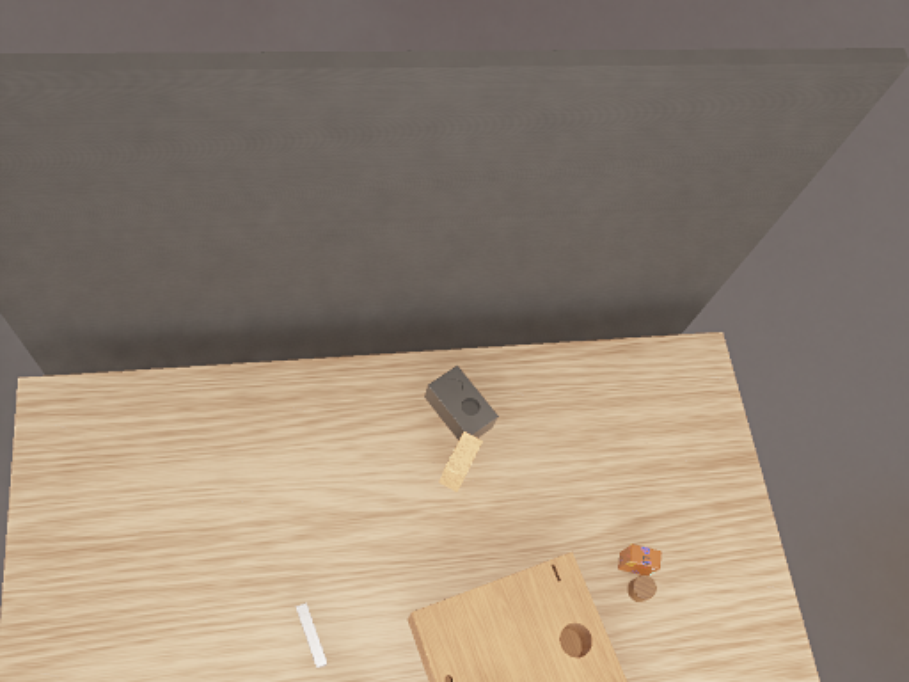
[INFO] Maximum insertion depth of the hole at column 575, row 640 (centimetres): 4.8
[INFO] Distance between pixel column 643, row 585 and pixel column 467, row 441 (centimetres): 28.8
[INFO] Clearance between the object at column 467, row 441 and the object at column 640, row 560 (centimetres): 22.6
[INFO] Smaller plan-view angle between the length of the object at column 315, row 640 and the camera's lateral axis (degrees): 67
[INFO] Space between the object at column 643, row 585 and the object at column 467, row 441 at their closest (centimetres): 25.1
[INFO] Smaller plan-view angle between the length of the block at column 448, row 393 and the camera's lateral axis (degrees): 52
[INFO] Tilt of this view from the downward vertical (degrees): 26
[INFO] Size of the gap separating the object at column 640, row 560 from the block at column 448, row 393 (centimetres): 23.5
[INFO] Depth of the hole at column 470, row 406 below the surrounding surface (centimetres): 1.3
